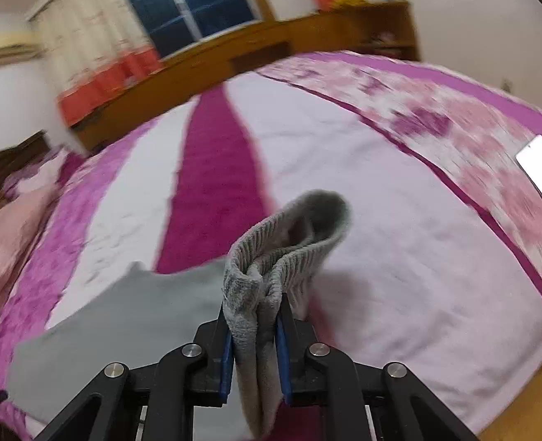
### How much distance separates the camera from the bedspread at pixel x=400, y=248, in cm? No need to be exact. Leave out the unit. (Use skip if it's out of view.)
21

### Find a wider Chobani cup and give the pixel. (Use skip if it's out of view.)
skip

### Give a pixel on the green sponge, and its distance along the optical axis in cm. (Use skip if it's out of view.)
skip

### Point x=261, y=214 is it farther from camera than point x=150, y=209? Return a boolean.
False

